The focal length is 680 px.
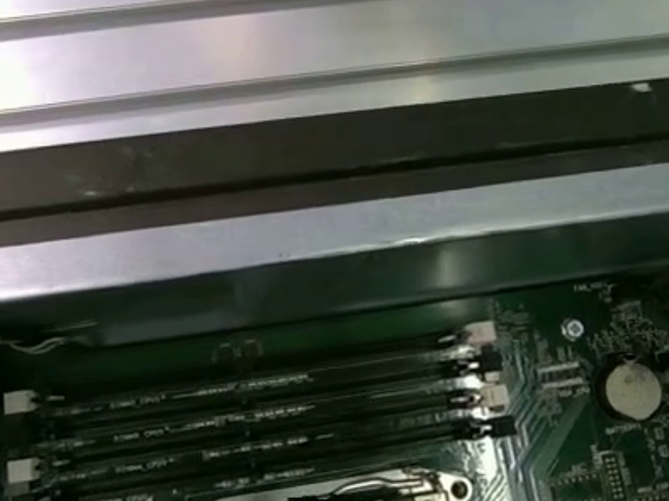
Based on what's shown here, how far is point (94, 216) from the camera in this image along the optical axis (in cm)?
8.1

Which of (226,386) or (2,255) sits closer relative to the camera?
(2,255)

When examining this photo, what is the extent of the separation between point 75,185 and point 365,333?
0.164 metres

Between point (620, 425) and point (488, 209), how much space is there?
185mm

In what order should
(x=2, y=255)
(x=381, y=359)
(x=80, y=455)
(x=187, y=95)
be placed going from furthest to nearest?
(x=187, y=95)
(x=381, y=359)
(x=80, y=455)
(x=2, y=255)

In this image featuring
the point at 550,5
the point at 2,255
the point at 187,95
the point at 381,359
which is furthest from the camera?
the point at 550,5

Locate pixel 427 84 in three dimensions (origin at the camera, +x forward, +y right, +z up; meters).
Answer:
(0.284, 0.038, 0.069)

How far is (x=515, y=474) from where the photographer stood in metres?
0.232

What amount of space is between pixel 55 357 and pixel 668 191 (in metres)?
0.190

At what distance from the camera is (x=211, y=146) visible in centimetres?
8.4

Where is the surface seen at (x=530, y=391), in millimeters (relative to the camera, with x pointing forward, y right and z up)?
(240, 68, -49)

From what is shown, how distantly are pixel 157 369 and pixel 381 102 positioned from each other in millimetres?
140

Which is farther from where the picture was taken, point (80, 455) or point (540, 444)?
point (540, 444)

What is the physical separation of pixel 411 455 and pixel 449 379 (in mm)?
29

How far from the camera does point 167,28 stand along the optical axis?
27.2 centimetres

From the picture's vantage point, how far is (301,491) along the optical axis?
0.218 metres

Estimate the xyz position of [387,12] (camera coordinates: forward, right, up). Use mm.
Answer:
(289, 22, 101)

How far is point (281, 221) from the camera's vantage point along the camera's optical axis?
0.277 feet

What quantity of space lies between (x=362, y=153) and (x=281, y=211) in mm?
13

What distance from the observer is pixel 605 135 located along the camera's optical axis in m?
0.093

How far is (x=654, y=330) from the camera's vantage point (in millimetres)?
253

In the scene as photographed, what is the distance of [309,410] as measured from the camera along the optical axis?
0.737ft

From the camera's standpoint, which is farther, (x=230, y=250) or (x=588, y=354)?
(x=588, y=354)
